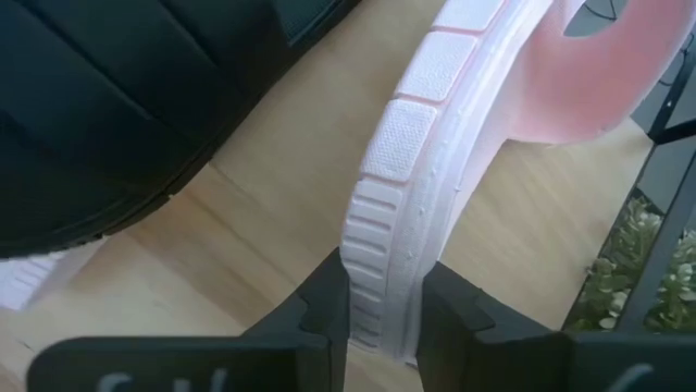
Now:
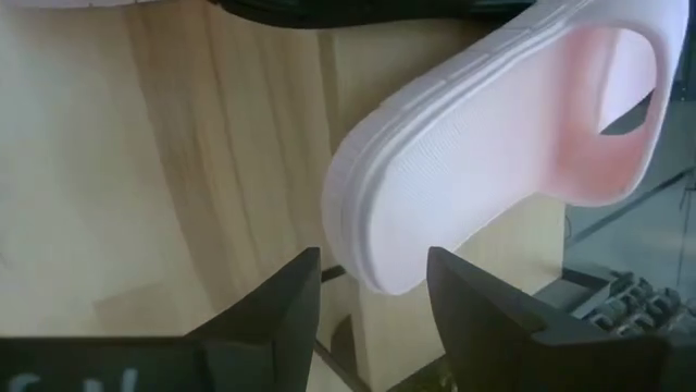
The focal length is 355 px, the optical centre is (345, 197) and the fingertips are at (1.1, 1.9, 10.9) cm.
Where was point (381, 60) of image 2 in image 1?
[277, 156]
